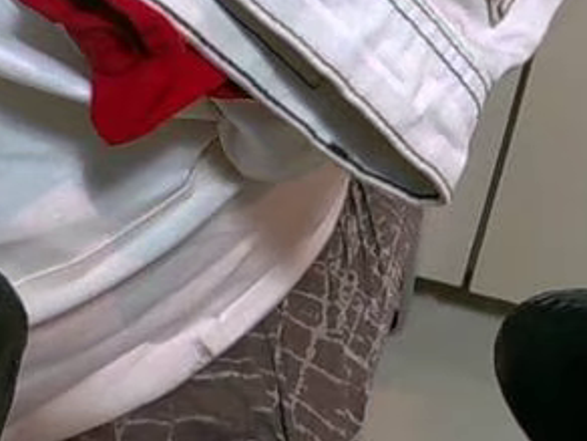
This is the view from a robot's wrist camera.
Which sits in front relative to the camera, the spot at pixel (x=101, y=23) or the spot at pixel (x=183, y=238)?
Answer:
the spot at pixel (x=101, y=23)
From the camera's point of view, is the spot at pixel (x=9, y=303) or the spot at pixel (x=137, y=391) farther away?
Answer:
the spot at pixel (x=137, y=391)
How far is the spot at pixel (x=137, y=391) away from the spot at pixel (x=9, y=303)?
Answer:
30.4 cm
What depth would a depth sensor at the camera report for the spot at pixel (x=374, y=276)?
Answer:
46.3 cm
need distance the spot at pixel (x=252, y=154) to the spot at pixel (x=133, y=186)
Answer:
4.5 cm
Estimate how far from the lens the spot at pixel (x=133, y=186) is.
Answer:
29.2 cm
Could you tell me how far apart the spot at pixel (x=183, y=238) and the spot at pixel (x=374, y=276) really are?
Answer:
16.6 cm
